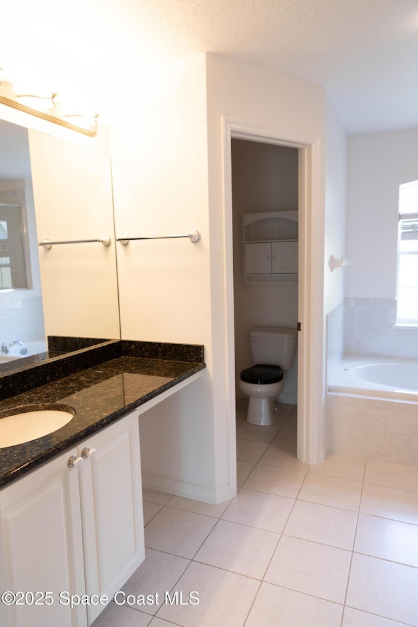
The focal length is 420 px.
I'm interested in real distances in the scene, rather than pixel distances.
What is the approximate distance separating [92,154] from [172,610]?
220 centimetres

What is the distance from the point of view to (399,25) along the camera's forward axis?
1.86 metres

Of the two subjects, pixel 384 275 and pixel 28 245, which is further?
pixel 384 275

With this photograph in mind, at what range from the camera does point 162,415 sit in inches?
97.7

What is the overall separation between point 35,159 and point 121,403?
118 centimetres

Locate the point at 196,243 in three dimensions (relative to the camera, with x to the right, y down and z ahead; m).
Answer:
(-0.06, -0.37, 2.20)

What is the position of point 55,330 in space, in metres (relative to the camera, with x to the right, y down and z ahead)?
(-0.77, 0.08, 2.09)

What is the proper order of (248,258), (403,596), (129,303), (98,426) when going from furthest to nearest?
(248,258) > (129,303) > (403,596) > (98,426)

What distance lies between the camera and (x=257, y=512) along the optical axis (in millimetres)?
2320

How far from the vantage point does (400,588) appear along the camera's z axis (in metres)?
1.76

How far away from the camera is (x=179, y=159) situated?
7.15ft

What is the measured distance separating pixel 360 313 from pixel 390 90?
187cm

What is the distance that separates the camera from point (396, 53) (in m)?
2.14

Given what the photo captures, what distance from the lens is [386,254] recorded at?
12.1 ft

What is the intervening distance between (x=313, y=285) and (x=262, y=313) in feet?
4.00

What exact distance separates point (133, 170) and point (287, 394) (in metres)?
2.47

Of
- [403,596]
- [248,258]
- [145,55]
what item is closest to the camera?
[403,596]

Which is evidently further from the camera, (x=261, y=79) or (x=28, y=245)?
(x=261, y=79)

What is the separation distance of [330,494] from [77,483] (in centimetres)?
166

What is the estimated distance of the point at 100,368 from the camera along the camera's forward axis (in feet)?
7.26

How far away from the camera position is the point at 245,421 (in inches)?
140

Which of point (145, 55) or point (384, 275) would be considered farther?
point (384, 275)

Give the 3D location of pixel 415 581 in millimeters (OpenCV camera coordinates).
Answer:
(891, 1156, 1804)
